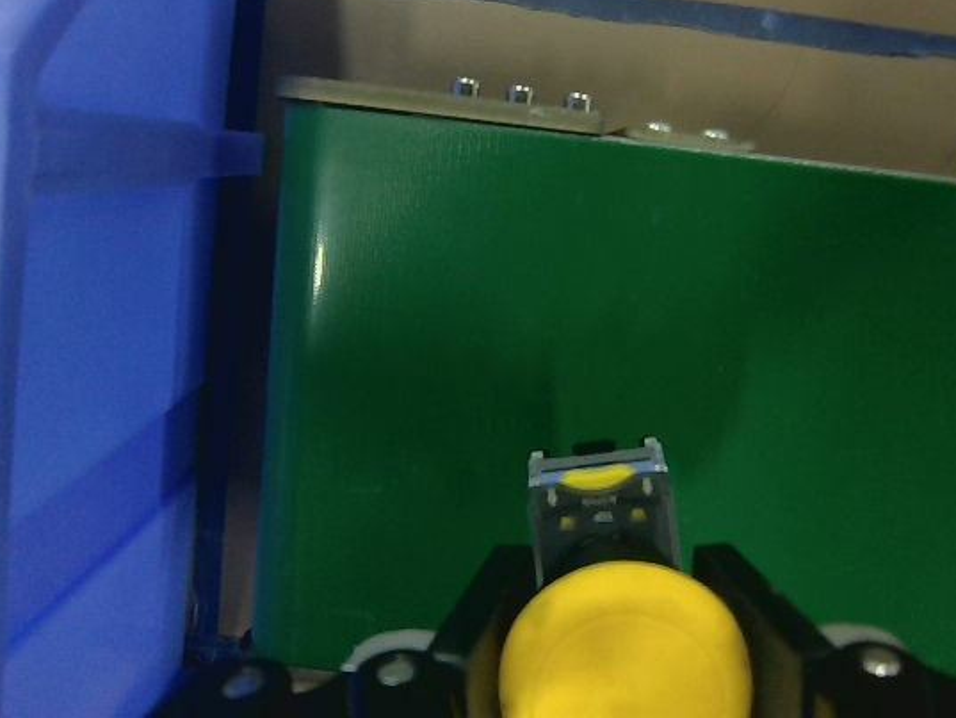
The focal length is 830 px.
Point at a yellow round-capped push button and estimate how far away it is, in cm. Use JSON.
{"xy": [625, 638], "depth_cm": 12.2}
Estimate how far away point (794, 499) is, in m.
0.215
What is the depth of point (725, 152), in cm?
20.2
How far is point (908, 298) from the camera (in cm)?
20.8
